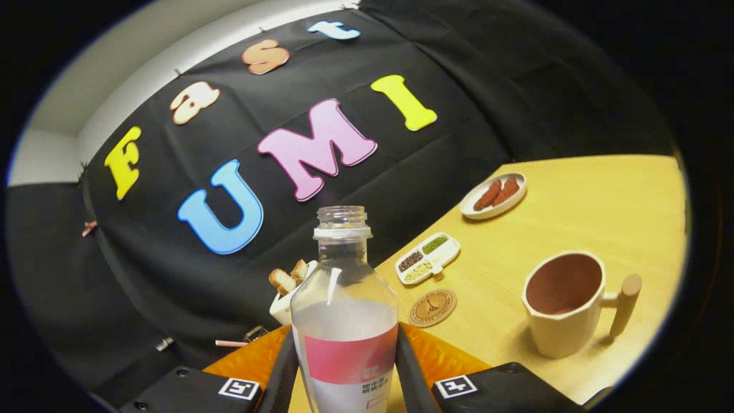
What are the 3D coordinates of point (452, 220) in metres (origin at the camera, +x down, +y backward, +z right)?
(0.043, -0.667, 0.255)

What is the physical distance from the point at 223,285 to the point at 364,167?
2.234ft

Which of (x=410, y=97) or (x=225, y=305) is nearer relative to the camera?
(x=225, y=305)

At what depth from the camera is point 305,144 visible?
2.488ft

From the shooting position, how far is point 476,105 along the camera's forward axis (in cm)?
94.3

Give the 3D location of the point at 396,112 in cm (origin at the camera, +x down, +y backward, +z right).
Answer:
(-42.1, -84.1, 11.8)

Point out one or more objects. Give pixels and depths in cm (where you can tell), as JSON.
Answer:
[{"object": "cream cup", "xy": [566, 304]}, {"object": "wooden table", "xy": [602, 198]}, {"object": "round cork coaster", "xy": [433, 308], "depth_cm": 35.1}, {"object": "white oval plate", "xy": [494, 196], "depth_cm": 59.6}, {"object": "clear uncapped bottle", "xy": [344, 335]}]

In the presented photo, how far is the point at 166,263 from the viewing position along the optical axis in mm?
617

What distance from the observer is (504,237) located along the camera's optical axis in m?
0.429

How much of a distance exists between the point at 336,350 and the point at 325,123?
2.669 feet

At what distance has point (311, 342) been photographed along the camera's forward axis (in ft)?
0.331

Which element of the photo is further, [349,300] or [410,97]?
[410,97]

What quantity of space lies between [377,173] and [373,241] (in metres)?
0.263

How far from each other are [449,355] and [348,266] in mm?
78

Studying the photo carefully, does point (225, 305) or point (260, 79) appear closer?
point (225, 305)

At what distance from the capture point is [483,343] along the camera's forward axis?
0.227m

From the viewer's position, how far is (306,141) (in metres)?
0.761

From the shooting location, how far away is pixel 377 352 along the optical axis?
101 mm
